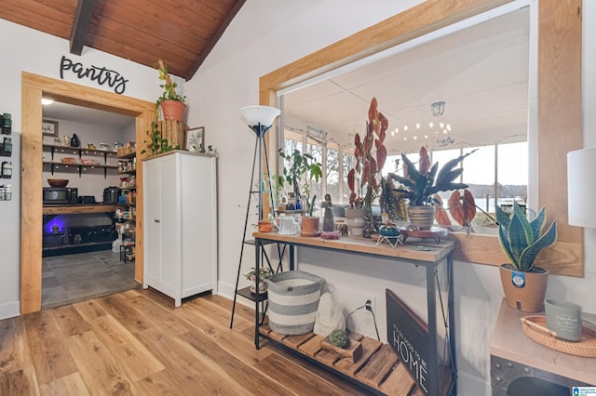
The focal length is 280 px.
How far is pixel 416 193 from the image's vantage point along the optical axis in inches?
59.9

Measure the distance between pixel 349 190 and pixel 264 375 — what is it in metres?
1.34

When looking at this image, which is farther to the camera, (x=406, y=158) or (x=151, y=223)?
(x=151, y=223)

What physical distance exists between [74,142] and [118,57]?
127 inches

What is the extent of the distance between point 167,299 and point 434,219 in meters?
2.75

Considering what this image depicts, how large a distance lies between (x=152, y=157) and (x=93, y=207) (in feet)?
9.97

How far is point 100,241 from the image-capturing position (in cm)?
558

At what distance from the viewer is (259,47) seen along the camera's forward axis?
2693mm

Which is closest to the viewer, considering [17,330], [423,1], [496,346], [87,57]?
[496,346]

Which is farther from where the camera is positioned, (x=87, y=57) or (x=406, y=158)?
(x=87, y=57)

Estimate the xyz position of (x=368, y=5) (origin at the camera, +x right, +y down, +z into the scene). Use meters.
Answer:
(0.48, -1.33, 1.92)

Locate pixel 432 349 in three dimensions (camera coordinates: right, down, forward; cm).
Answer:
(60, 67, 123)

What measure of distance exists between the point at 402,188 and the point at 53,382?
2.38m

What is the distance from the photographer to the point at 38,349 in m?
2.00

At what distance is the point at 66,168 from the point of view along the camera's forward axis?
18.2 ft

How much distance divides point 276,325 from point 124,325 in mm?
1398

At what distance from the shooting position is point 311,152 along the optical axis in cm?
239

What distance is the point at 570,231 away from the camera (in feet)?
4.14

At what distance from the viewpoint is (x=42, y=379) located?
1.68 meters

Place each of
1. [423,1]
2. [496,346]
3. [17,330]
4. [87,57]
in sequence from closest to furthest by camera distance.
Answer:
[496,346]
[423,1]
[17,330]
[87,57]

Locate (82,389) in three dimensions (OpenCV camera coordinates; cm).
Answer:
(-123, 110, 160)

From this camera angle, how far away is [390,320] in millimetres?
1734

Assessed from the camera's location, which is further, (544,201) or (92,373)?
(92,373)
